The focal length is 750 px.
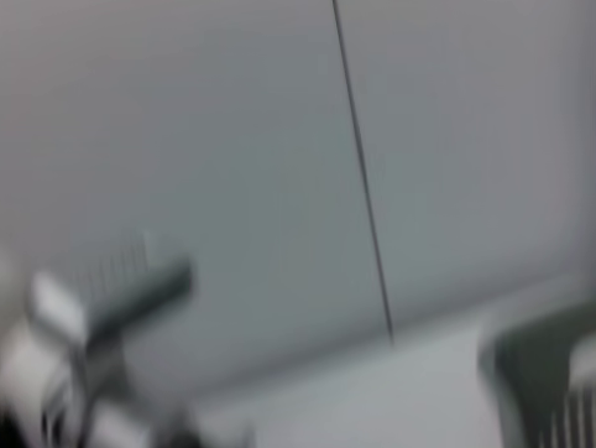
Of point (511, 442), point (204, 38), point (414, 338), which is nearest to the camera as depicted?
point (511, 442)

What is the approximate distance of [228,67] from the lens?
66.0cm

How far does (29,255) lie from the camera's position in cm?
69.0

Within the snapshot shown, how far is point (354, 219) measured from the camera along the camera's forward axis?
2.505 ft

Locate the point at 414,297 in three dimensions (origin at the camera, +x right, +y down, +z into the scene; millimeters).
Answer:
(128, 81, 821)

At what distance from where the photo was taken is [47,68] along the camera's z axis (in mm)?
620

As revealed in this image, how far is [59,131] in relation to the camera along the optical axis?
64.6 centimetres

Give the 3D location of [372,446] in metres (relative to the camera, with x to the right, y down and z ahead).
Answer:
(0.065, 0.193, 0.647)

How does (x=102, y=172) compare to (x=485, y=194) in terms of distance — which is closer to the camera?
(x=102, y=172)

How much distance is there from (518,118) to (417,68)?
0.125 m

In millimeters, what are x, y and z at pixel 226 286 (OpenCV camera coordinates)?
(-72, 64, 757)

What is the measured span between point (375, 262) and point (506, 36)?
0.834 feet

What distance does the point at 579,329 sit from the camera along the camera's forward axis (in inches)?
18.99

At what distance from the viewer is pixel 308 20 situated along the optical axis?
65.9cm

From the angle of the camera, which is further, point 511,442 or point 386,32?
point 386,32

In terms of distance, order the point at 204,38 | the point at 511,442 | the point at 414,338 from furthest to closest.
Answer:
1. the point at 414,338
2. the point at 204,38
3. the point at 511,442

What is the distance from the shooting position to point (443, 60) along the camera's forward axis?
708 millimetres

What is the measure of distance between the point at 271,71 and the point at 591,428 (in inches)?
15.25

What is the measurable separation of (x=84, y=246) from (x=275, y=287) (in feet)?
0.645

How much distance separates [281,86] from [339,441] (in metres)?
0.322

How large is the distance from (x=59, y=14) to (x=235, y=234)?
0.255 metres

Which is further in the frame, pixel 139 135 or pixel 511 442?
pixel 139 135

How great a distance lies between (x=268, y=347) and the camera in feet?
2.617
